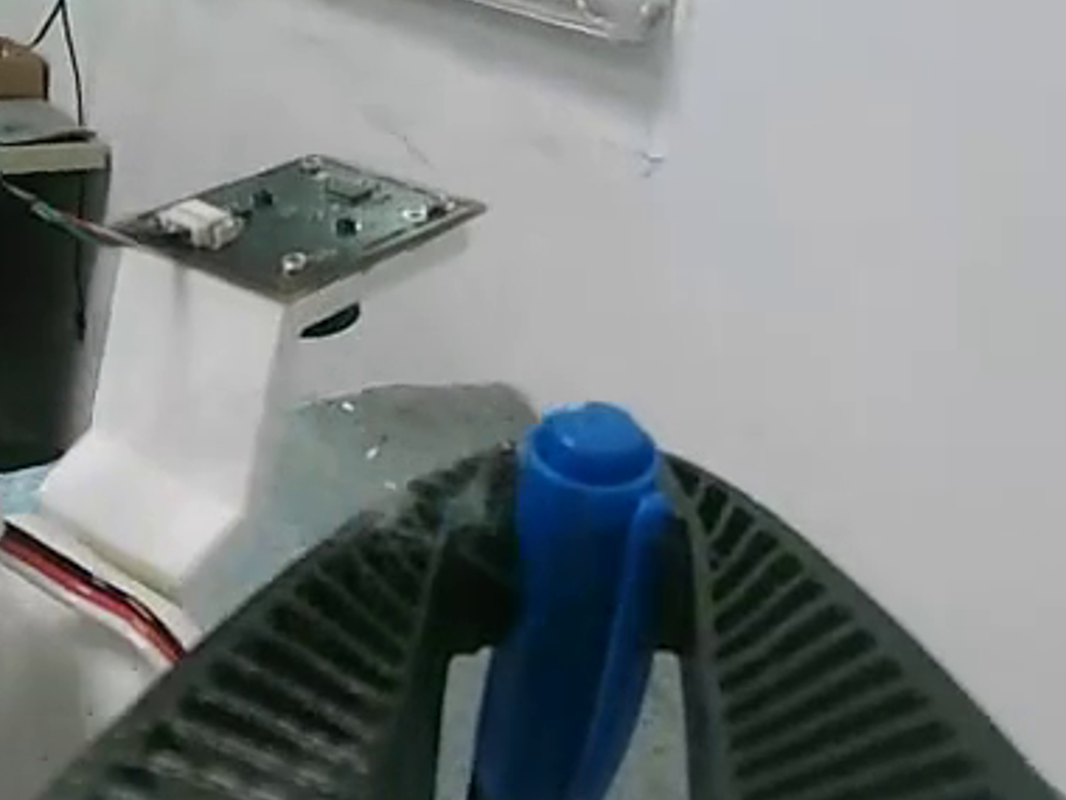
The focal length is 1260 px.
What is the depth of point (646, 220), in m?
0.715
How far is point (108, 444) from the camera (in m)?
0.169
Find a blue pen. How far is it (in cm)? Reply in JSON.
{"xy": [579, 590], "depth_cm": 11.9}
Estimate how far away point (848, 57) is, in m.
0.605
